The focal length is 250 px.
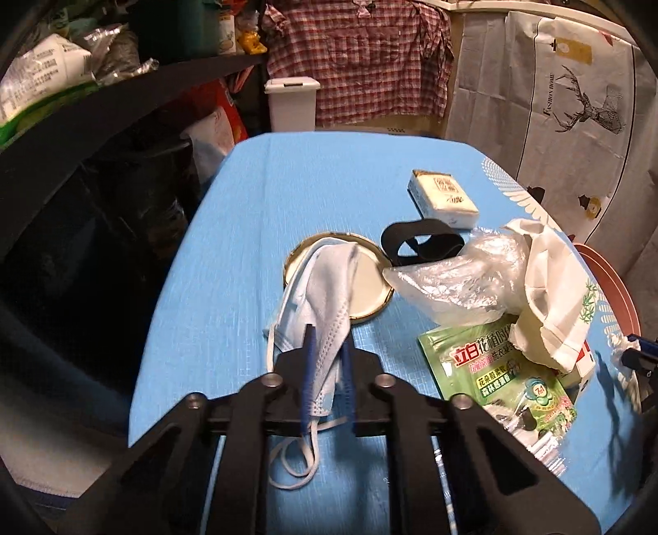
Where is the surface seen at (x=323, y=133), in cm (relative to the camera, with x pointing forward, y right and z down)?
(38.4, -1.0, -22.7)

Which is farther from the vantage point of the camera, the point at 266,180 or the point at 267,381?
the point at 266,180

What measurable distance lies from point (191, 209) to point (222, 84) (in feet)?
1.402

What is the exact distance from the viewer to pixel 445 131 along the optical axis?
962 mm

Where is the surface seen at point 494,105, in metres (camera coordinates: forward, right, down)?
(0.593, 0.566, -0.557)

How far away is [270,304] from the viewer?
16.5 centimetres

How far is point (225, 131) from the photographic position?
20.21 inches

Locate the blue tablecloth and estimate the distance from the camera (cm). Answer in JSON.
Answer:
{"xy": [255, 247], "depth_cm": 19.9}

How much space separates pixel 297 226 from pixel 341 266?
0.105 m

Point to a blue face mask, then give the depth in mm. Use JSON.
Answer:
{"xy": [325, 296], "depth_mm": 120}

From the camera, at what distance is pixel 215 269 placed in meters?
0.183

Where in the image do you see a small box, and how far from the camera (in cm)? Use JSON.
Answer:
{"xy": [442, 198], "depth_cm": 22.0}

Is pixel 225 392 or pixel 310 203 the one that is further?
pixel 310 203

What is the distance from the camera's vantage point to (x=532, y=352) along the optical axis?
11.4 centimetres

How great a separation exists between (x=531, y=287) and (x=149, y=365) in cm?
23.9

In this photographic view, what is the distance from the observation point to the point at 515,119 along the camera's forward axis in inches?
20.07

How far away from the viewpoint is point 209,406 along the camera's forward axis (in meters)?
0.066

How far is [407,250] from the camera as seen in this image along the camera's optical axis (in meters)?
0.204

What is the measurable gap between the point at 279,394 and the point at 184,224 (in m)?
0.359

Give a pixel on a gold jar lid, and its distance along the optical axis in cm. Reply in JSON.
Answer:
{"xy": [370, 288], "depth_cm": 17.5}

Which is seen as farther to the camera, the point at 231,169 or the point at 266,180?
the point at 231,169
